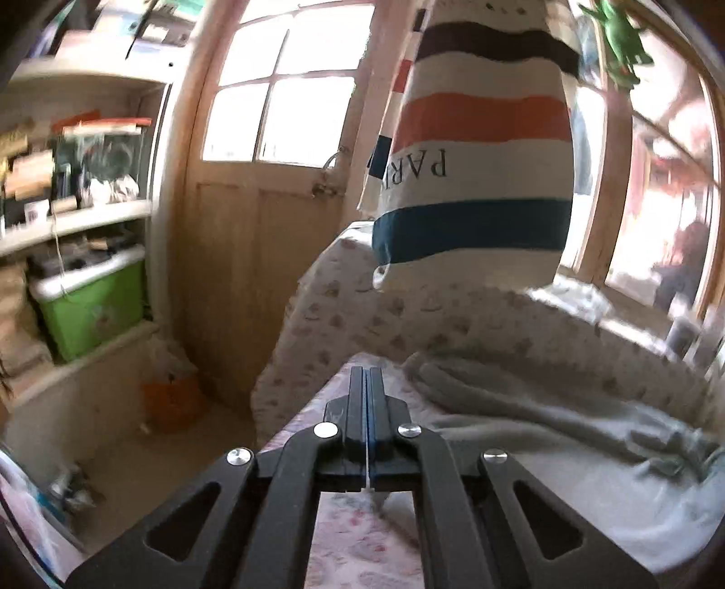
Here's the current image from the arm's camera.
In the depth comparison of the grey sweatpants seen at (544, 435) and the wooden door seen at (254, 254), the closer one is the grey sweatpants.
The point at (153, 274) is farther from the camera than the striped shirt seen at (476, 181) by 50 cm.
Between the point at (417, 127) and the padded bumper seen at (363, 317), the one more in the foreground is the point at (417, 127).
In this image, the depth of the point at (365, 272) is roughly 50 cm.
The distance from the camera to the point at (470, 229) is 29 cm.
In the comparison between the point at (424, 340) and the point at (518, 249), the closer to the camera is the point at (518, 249).
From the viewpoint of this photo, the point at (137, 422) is 72 cm away.
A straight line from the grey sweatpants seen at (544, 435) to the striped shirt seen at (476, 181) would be 33 cm long.
